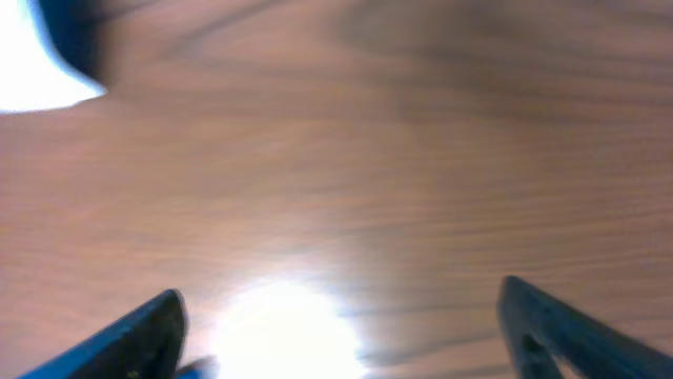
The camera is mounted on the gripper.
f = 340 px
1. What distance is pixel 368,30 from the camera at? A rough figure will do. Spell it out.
Ten inches.
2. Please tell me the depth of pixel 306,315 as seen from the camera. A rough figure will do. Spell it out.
Ten inches.
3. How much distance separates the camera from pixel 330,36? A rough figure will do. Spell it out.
Ten inches.
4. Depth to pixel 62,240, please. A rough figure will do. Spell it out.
Eleven inches.
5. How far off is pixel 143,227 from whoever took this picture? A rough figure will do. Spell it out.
Eleven inches.
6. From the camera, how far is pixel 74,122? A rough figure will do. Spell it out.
Eleven inches.
